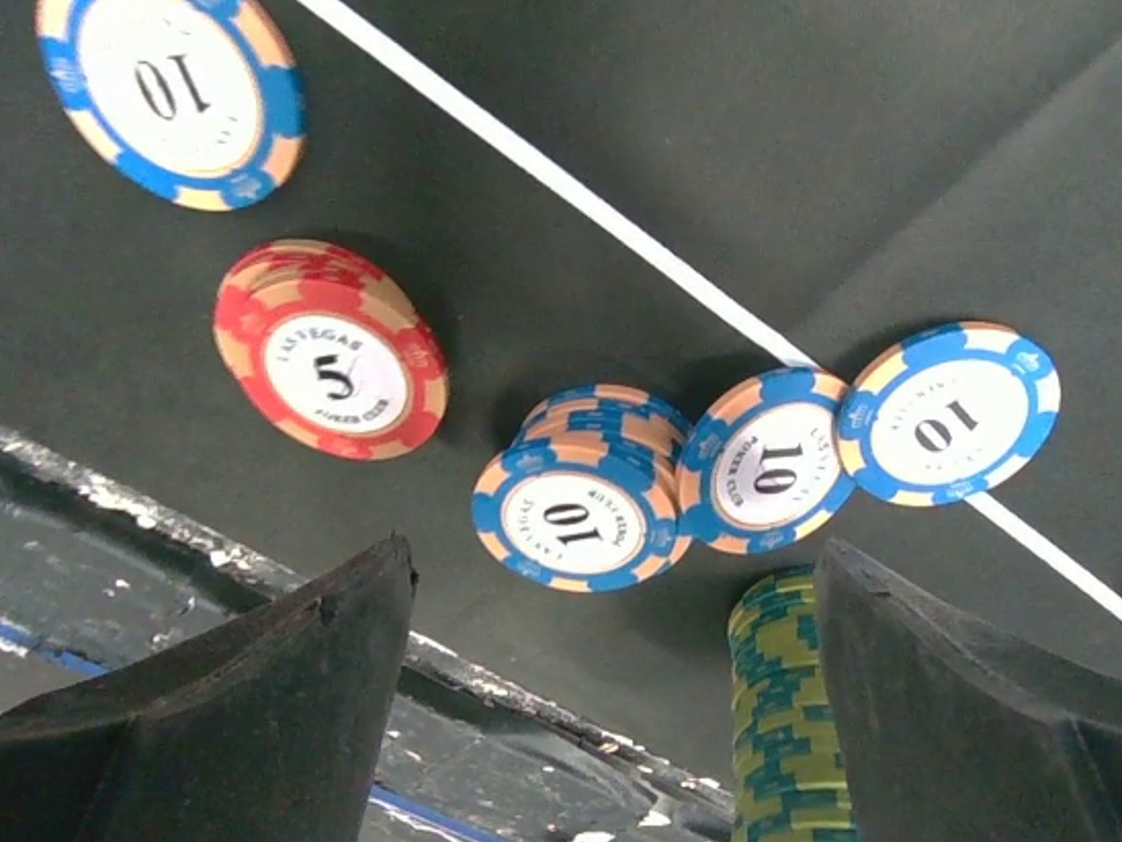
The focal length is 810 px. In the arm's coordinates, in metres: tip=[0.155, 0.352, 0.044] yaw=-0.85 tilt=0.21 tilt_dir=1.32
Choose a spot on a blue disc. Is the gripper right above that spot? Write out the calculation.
Blue disc: at (173, 70)
Spot straight below the gripper: (614, 533)
Gap right in the image ≈ -0.070 m
Gap up in the image ≈ 0.078 m
Image right, in the arm's axes = (cos(yaw), sin(yaw)) = (cos(-0.85), sin(-0.85)) = (0.660, -0.751)
Image up, in the arm's axes = (-sin(yaw), cos(yaw)) = (0.751, 0.660)
Move = gap right · image right + gap up · image up = -0.070 · (0.660, -0.751) + 0.078 · (0.751, 0.660) = (0.012, 0.104) m
Target = tip + move = (0.155, 0.352) + (0.012, 0.104) = (0.167, 0.456) m
Length of the move = √(0.012² + 0.104²) = 0.105 m
Lined up (within 0.02 m)? 0.105 ≥ 0.02, so no
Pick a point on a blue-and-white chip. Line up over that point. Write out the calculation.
Blue-and-white chip: at (955, 408)
Spot straight below the gripper: (614, 533)
Gap right in the image ≈ 0.061 m
Gap up in the image ≈ 0.022 m
Image right, in the arm's axes = (cos(yaw), sin(yaw)) = (cos(-0.85), sin(-0.85)) = (0.660, -0.751)
Image up, in the arm's axes = (-sin(yaw), cos(yaw)) = (0.751, 0.660)
Move = gap right · image right + gap up · image up = 0.061 · (0.660, -0.751) + 0.022 · (0.751, 0.660) = (0.057, -0.031) m
Target = tip + move = (0.155, 0.352) + (0.057, -0.031) = (0.212, 0.321) m
Length of the move = √(0.057² + (-0.031)²) = 0.065 m
Lined up already (within 0.02 m)? 0.065 ≥ 0.02, so no
